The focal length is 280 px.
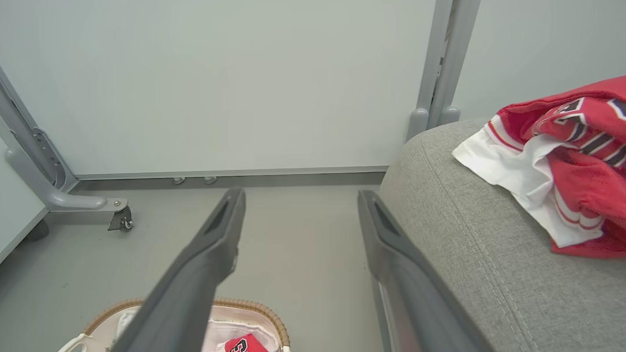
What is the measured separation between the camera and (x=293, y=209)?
0.777m

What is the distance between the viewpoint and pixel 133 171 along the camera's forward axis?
0.802 m

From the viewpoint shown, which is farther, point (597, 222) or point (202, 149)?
point (202, 149)

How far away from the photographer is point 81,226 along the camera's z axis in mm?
754

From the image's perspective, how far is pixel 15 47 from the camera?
1.935 feet

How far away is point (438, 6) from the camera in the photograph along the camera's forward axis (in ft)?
1.829

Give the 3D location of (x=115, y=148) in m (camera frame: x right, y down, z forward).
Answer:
(-0.550, -0.080, 0.752)

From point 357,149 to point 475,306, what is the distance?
21.64 inches

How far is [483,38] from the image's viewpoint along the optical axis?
0.586 metres

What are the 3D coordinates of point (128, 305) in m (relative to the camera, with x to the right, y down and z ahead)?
(-0.279, 0.196, 0.394)

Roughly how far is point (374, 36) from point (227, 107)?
35.6 cm

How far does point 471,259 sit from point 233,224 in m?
0.230

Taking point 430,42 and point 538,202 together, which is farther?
point 430,42

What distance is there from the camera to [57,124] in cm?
71.1

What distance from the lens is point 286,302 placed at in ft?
1.843

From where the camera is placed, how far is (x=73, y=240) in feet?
2.332

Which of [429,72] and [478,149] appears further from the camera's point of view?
[429,72]

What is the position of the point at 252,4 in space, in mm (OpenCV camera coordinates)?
(-116, -327, 553)

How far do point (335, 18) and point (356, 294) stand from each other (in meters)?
0.546

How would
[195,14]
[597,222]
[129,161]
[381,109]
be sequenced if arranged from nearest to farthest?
[597,222], [195,14], [381,109], [129,161]

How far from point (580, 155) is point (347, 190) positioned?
0.622 m

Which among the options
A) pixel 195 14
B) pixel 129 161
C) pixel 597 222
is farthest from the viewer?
pixel 129 161

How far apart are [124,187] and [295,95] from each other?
66.0 cm
